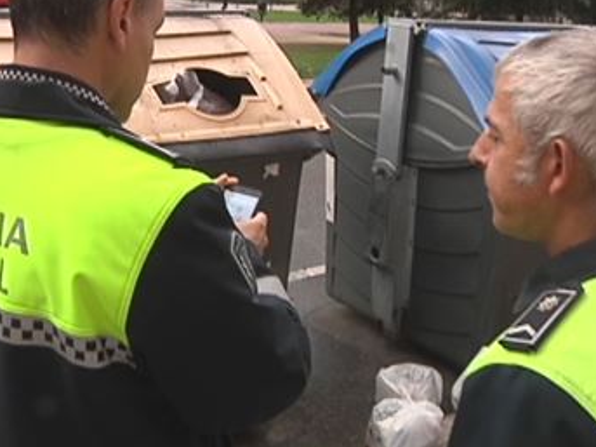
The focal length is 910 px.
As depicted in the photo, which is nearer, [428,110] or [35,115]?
[35,115]

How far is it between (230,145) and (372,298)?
150cm

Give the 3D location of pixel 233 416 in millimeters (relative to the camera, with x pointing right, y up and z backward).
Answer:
(-97, -290, -1368)

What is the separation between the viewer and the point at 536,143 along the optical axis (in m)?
1.26

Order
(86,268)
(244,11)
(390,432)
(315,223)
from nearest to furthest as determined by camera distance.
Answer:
(86,268)
(390,432)
(244,11)
(315,223)

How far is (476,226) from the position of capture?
3979 millimetres

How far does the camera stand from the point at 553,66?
1239 millimetres

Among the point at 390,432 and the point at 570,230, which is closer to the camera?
the point at 570,230

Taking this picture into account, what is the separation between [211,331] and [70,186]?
280 millimetres

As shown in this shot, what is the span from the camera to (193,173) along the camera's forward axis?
4.34ft

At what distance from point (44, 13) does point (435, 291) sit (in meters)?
3.15

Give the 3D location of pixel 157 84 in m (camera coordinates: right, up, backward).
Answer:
(-0.55, 0.54, -3.56)

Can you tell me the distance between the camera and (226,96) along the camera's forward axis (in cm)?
391

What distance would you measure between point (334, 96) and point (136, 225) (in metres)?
3.63

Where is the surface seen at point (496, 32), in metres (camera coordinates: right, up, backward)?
(0.95, 0.92, -4.37)

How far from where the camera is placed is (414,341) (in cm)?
464

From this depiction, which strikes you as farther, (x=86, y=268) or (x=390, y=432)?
(x=390, y=432)

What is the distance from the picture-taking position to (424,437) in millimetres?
3545

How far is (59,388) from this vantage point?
131 cm

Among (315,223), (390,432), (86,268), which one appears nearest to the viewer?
(86,268)

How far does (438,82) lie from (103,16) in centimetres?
286

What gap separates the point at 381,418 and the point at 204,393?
244 cm

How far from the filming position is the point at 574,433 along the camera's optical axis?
1097mm
